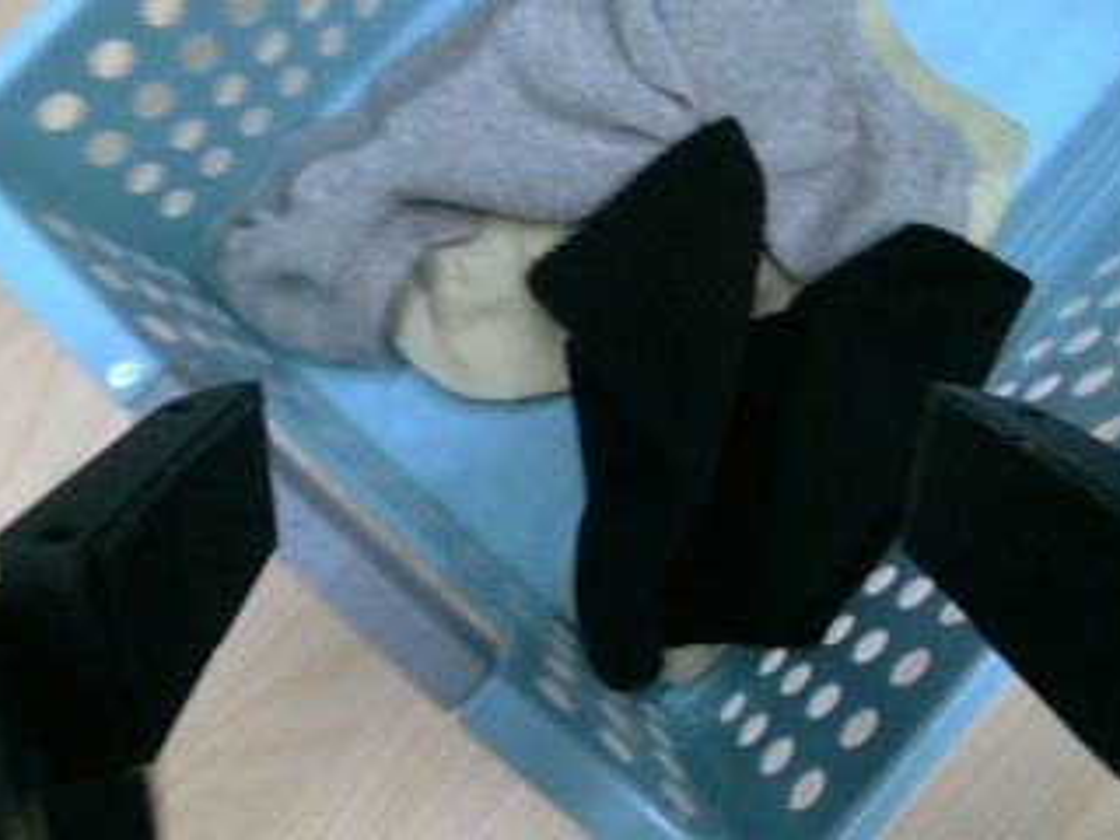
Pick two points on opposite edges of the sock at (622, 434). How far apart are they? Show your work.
Physical span ~ 12.8 cm
Edge pixels: (591, 663), (660, 160)
Apparent span = sqrt((660 - 591)**2 + (663 - 160)**2) = 508 px
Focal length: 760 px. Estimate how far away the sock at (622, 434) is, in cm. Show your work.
Depth = focal length * physical span / apparent span = 760 * 12.8 / 508 = 19.1 cm
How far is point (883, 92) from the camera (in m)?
0.198
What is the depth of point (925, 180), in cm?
19.4
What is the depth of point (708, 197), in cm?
19.3
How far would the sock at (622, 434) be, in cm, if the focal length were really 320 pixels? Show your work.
Depth = focal length * physical span / apparent span = 320 * 12.8 / 508 = 8.1 cm
